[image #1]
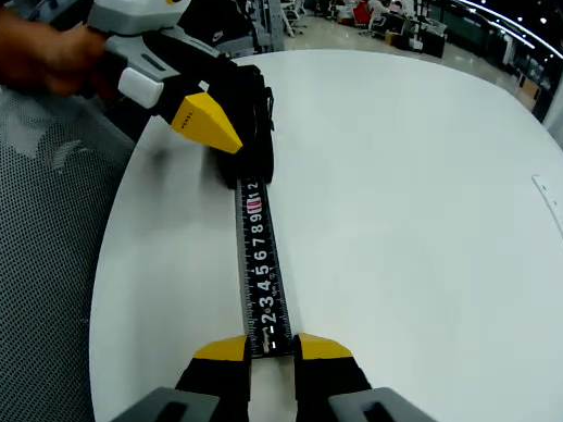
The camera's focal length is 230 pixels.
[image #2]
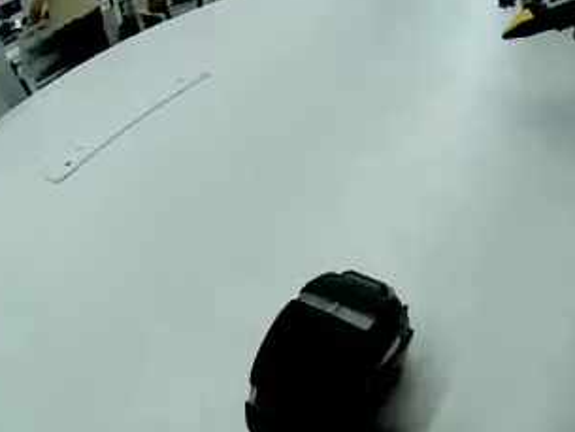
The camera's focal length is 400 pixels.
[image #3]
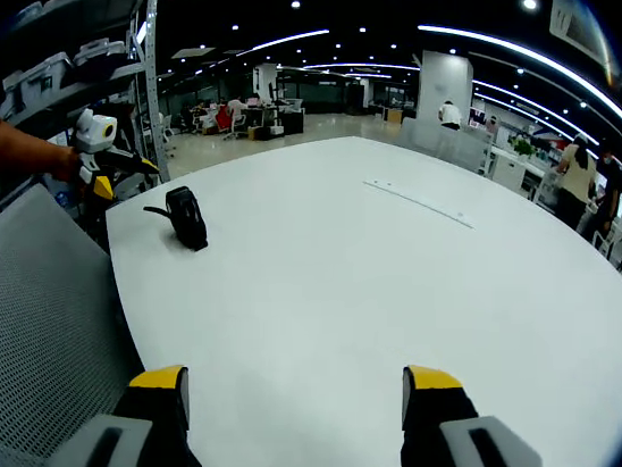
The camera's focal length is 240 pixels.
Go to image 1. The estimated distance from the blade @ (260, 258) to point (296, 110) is 200 millimeters.
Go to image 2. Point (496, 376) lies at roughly 188 millimeters from the camera.
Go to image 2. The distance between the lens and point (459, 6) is 824 millimeters.
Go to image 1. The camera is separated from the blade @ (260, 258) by 136 millimeters.
